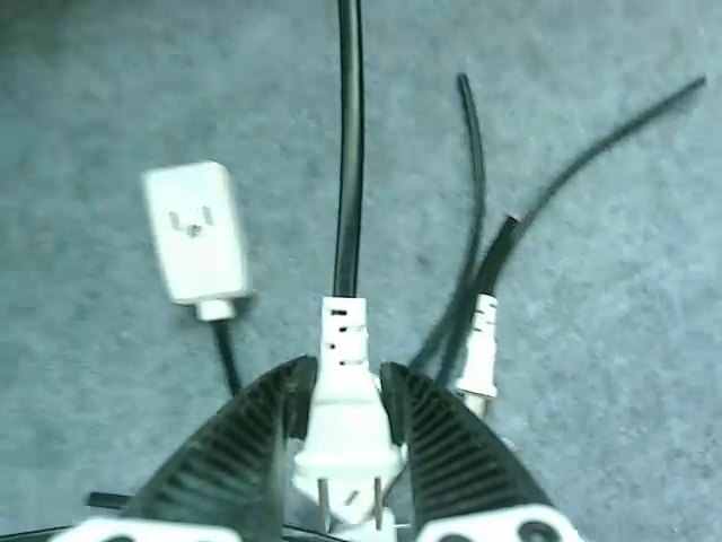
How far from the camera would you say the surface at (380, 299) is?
199 millimeters
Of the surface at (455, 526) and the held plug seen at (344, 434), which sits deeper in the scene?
the held plug seen at (344, 434)
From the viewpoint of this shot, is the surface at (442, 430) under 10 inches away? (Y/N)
Y
